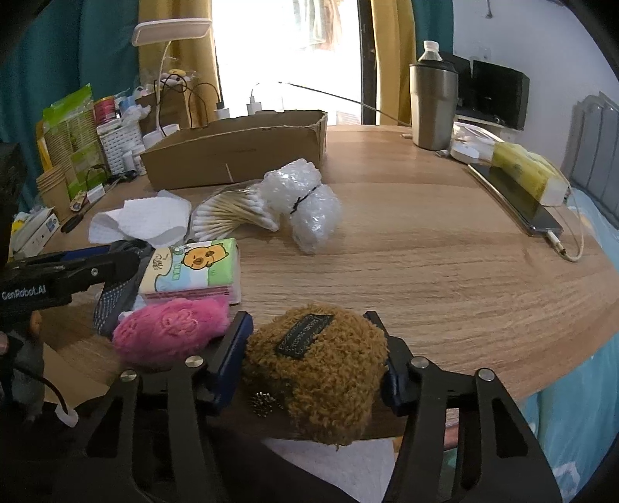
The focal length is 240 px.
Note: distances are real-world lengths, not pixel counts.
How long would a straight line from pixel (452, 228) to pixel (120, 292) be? 264 mm
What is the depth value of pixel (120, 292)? It's roughly 118 mm from the lens.
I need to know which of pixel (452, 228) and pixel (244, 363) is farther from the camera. Pixel (452, 228), by depth.
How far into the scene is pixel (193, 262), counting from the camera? 139 mm.
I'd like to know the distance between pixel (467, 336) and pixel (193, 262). ~174 mm
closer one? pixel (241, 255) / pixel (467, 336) Pixel (467, 336), it seems.
